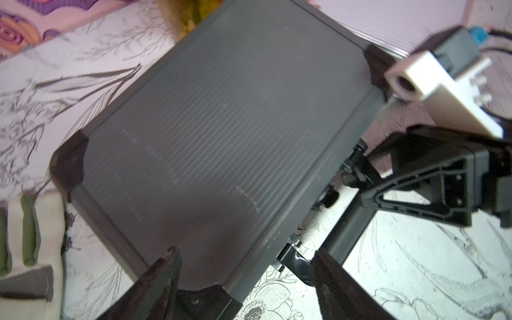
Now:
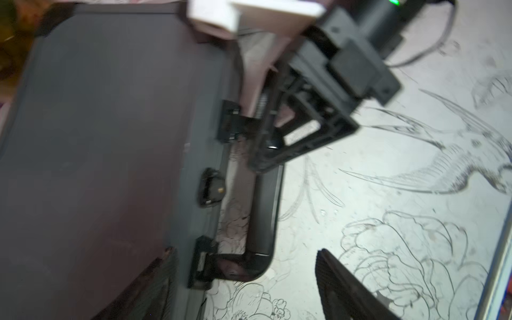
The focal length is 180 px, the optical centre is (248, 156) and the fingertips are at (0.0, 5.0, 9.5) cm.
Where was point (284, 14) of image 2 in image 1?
[472, 118]
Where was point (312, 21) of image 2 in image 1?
[488, 135]
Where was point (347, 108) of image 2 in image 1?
[471, 209]
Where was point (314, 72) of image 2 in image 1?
[474, 173]
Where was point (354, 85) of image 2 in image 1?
[499, 203]
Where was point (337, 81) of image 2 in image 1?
[482, 189]
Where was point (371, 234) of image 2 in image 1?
[397, 307]
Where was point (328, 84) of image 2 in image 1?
[475, 187]
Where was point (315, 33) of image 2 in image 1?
[497, 149]
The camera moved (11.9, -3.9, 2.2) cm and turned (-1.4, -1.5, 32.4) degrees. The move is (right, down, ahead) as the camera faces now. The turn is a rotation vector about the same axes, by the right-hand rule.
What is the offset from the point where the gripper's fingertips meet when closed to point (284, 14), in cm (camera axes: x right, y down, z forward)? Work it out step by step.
In image 1: (472, 118)
Lens distortion: small
With the camera's turn undone = (472, 118) rotated by (1.4, 1.5, -32.4) degrees = (428, -9)
Parallax in x = 428 - 284 = 144 px
Pixels from centre = 428 - 248 = 180 px
Depth = (focal length * move right - pixels from centre * move ahead) / parallax = (180 * 11.9 - 180 * 2.2) / 144 = (2142 - 396) / 144 = 1746 / 144 = 12.1 cm
Right of the camera ≈ 2.5 cm
Down from the camera ≈ -9.0 cm
Offset = (right, down, depth) - fingertips = (2.5, -9.0, 12.1) - (0.0, 5.0, 9.5) = (2.5, -14.0, 2.6) cm
Between the fingers? no
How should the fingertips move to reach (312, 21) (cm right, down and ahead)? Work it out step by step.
In image 1: (488, 135)
Lens distortion: small
With the camera's turn undone = (488, 135) rotated by (1.4, 1.5, -32.4) degrees = (452, -3)
Parallax in x = 452 - 312 = 140 px
Pixels from centre = 452 - 248 = 204 px
Depth = (focal length * move right - pixels from centre * move ahead) / parallax = (180 * 11.9 - 204 * 2.2) / 140 = (2142 - 448.8) / 140 = 1693.2 / 140 = 12.1 cm
Right of the camera ≈ 4.3 cm
Down from the camera ≈ -8.6 cm
Offset = (right, down, depth) - fingertips = (4.3, -8.6, 12.1) - (0.0, 5.0, 9.5) = (4.3, -13.6, 2.6) cm
Between the fingers? no
